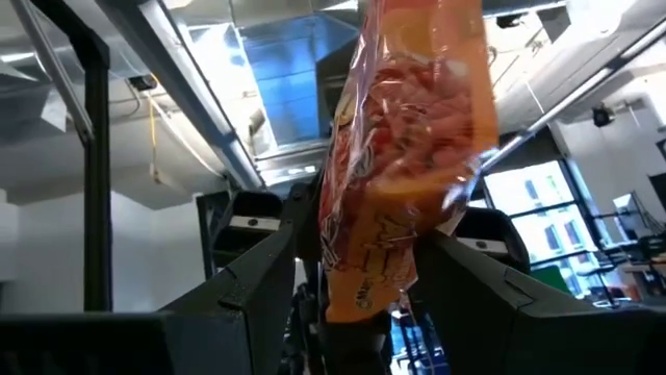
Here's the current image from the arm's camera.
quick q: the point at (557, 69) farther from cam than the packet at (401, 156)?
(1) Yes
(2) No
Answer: (1) Yes
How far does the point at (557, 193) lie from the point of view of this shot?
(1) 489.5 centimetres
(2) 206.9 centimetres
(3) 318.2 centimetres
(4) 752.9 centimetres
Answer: (1) 489.5 centimetres
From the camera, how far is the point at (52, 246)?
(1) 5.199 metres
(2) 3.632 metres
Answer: (2) 3.632 metres
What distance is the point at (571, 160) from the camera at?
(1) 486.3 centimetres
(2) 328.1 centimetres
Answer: (1) 486.3 centimetres
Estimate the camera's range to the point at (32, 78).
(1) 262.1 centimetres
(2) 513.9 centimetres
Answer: (1) 262.1 centimetres
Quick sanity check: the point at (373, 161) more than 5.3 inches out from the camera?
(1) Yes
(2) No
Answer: (2) No
